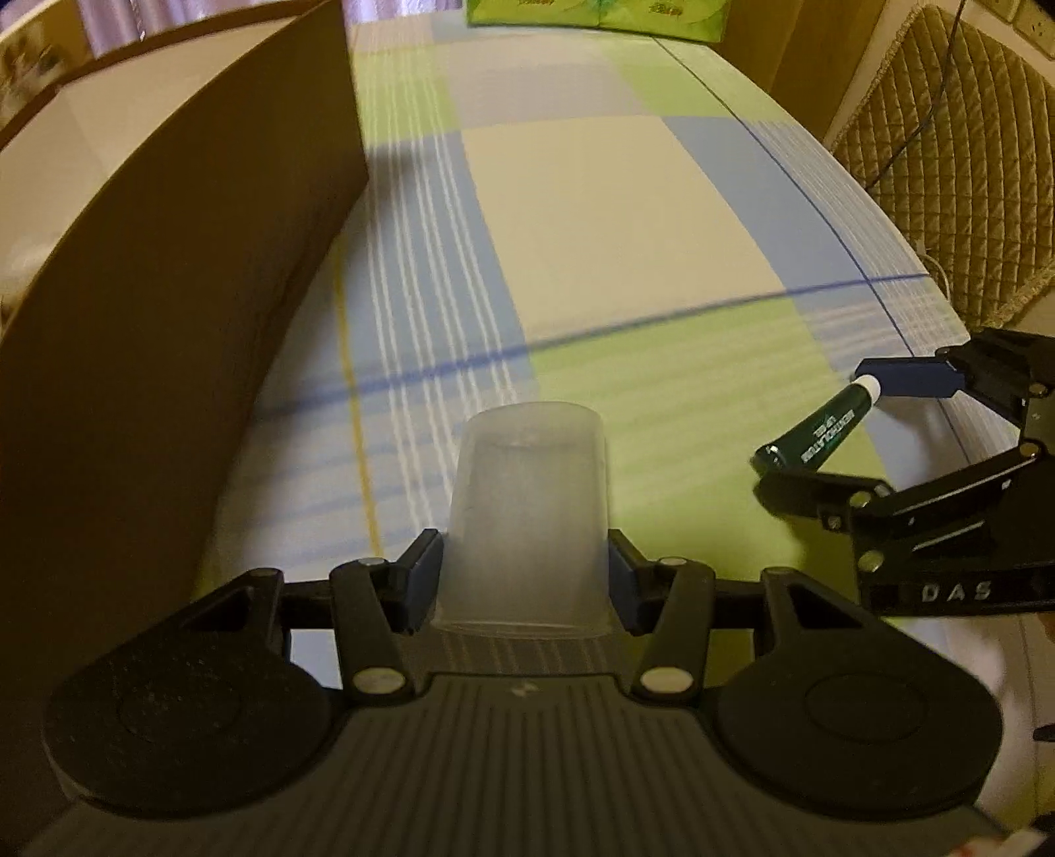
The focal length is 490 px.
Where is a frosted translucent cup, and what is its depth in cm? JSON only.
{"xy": [525, 546], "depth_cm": 13.5}
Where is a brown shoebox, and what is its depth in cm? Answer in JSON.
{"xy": [192, 171], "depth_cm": 11.1}
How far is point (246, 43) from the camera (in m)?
0.12
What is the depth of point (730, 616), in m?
0.09
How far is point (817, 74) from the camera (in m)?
0.57
